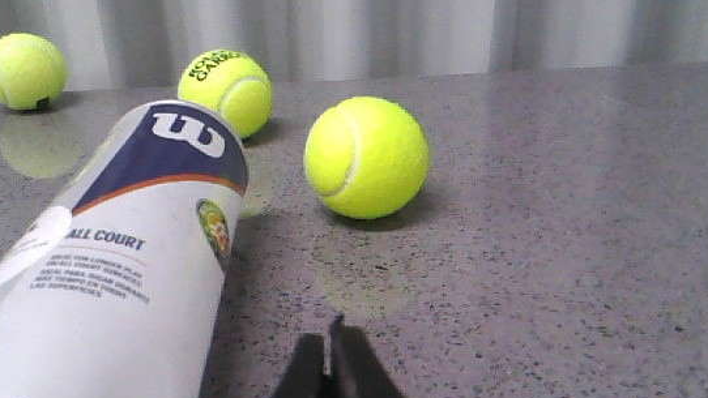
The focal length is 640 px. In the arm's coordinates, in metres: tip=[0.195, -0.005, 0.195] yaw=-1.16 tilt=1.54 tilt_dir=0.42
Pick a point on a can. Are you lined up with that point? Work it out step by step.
Can: pixel (103, 311)
Spot straight below the gripper: below the picture
Error right in the picture ≈ -0.062 m
Error up in the picture ≈ 0.049 m
Picture right, in the arm's axes = (cos(yaw), sin(yaw)) = (cos(-1.16), sin(-1.16)) = (0.399, -0.917)
Picture up, in the arm's axes = (-sin(yaw), cos(yaw)) = (0.917, 0.399)
Move = error right * picture right + error up * picture up = -0.062 * (0.399, -0.917) + 0.049 * (0.917, 0.399) = (0.020, 0.076) m
Goal = tip + move = (0.195, -0.005) + (0.020, 0.076) = (0.215, 0.071) m
Length of the move = sqrt(0.020^2 + 0.076^2) = 0.079 m
Lined up (within 0.02 m)? 0.079 >= 0.02, so no
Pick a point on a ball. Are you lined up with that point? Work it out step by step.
Ball: pixel (366, 159)
Spot straight below the gripper: below the picture
Error right in the picture ≈ 0.016 m
Error up in the picture ≈ 0.201 m
Picture right, in the arm's axes = (cos(yaw), sin(yaw)) = (cos(-1.16), sin(-1.16)) = (0.399, -0.917)
Picture up, in the arm's axes = (-sin(yaw), cos(yaw)) = (0.917, 0.399)
Move = error right * picture right + error up * picture up = 0.016 * (0.399, -0.917) + 0.201 * (0.917, 0.399) = (0.191, 0.066) m
Goal = tip + move = (0.195, -0.005) + (0.191, 0.066) = (0.386, 0.061) m
Length of the move = sqrt(0.191^2 + 0.066^2) = 0.202 m
Lined up (within 0.02 m)? 0.202 >= 0.02, so no
